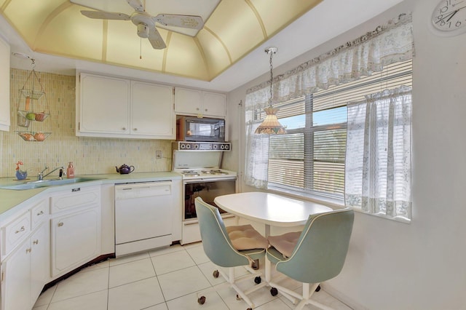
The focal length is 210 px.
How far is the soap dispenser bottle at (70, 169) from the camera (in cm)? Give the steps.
Edge pixels: (70, 161), (70, 178)
Actual span: about 20.3 cm
Apparent span = 178 - 161 = 17 px
Depth = focal length * actual span / apparent span = 210 * 20.3 / 17 = 250.8 cm
